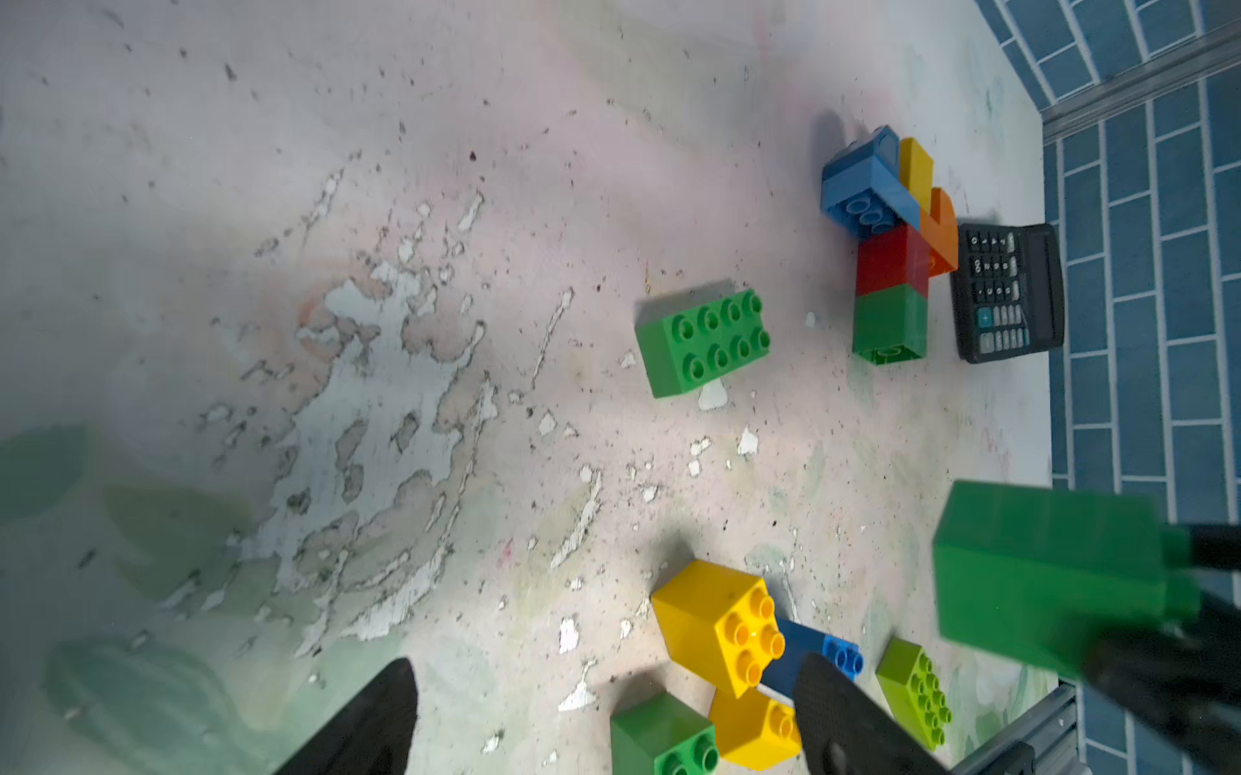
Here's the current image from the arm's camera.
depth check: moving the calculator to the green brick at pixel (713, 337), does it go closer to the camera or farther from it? closer
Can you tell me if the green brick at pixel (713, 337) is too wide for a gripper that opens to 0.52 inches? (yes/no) yes
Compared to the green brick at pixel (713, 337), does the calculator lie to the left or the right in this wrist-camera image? right
